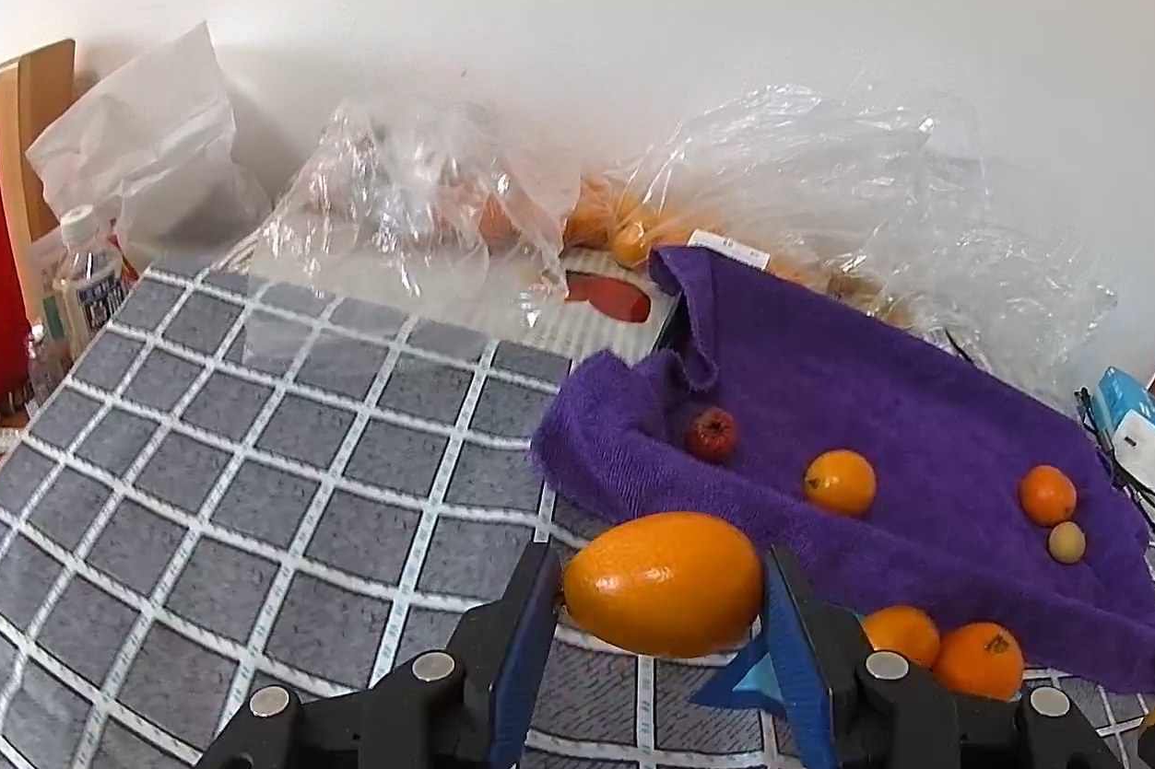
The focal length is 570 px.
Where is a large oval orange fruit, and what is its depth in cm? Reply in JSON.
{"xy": [665, 583], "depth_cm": 10.2}
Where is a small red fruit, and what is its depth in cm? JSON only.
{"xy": [712, 434], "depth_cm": 24.3}
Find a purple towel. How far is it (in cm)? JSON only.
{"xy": [889, 374], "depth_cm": 36.3}
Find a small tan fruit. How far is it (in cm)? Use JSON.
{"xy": [1066, 541], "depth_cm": 26.7}
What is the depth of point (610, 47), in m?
0.383
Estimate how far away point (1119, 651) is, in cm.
20.1
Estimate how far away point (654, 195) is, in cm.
38.5
